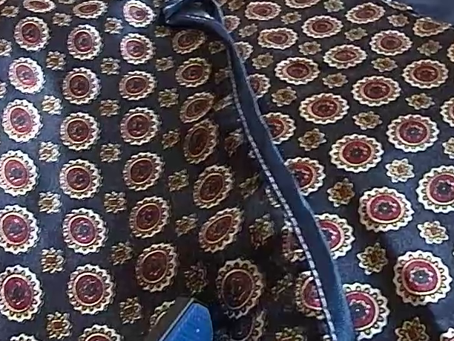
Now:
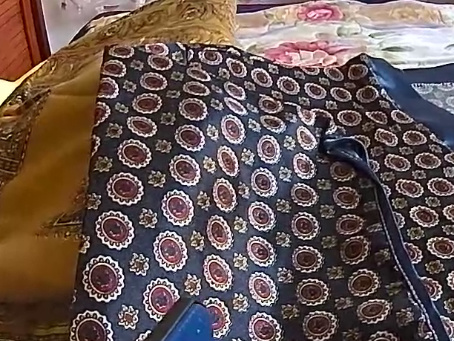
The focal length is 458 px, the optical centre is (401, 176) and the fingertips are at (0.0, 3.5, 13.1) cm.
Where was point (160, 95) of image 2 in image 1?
out of view
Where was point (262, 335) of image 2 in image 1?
[88, 297]
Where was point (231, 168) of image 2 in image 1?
[30, 82]
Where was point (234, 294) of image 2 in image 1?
[43, 251]
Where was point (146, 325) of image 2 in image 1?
out of view
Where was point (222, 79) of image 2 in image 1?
out of view
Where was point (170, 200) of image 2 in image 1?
out of view
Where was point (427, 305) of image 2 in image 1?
[295, 205]
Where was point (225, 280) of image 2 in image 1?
[28, 235]
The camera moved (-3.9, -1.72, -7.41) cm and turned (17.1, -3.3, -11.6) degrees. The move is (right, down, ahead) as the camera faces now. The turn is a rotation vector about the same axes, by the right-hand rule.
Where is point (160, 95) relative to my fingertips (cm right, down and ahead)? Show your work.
Same point in image 1: out of view, so can't triangulate
Estimated depth ≈ 20.5 cm
Right of the camera ≈ -12.2 cm
Down from the camera ≈ -4.0 cm
From the fingertips = (right, down, depth) − fingertips = (-12.2, -4.0, 20.5) − (0.0, 3.5, 13.1) = (-12.2, -7.5, 7.4) cm
Between the fingers? no
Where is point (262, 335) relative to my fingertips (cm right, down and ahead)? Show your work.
Same point in image 1: (88, 297)
Lens distortion: too large to triangulate
Estimated depth ≈ 17.8 cm
Right of the camera ≈ -5.8 cm
Down from the camera ≈ 6.7 cm
From the fingertips = (right, down, depth) − fingertips = (-5.8, 6.7, 17.8) − (0.0, 3.5, 13.1) = (-5.8, 3.2, 4.7) cm
Between the fingers? no
